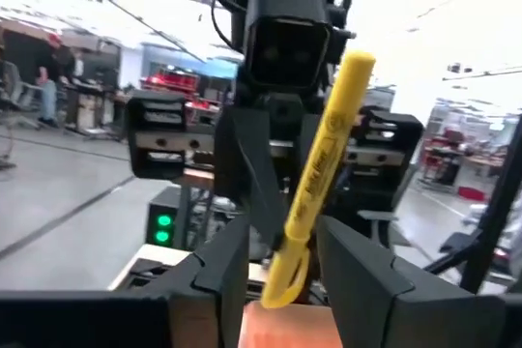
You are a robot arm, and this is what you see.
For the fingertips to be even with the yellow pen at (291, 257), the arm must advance 2.2 centimetres.
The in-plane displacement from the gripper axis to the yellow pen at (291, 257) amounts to 0.4 centimetres to the right and 2.6 centimetres down.
